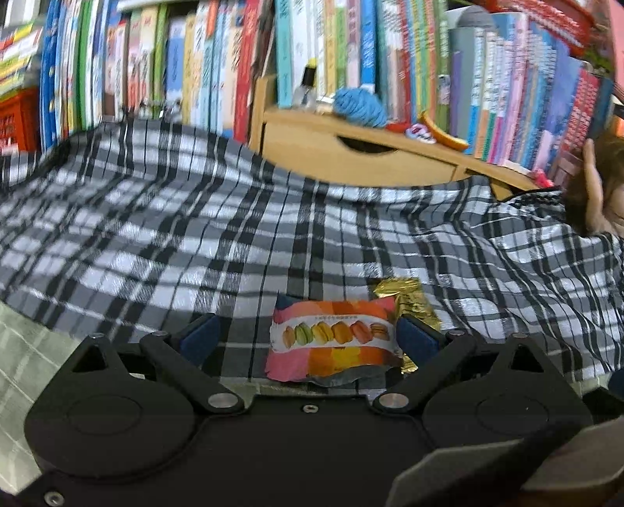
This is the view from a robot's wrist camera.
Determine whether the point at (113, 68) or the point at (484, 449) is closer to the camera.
The point at (484, 449), by the look of it.

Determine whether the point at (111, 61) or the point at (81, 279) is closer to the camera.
The point at (81, 279), by the look of it.

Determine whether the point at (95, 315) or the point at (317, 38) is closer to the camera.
The point at (95, 315), by the look of it.

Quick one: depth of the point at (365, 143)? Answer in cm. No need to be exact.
The point at (365, 143) sits about 32 centimetres away.

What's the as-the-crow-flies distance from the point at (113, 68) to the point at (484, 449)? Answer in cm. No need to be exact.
They're about 46 centimetres apart.

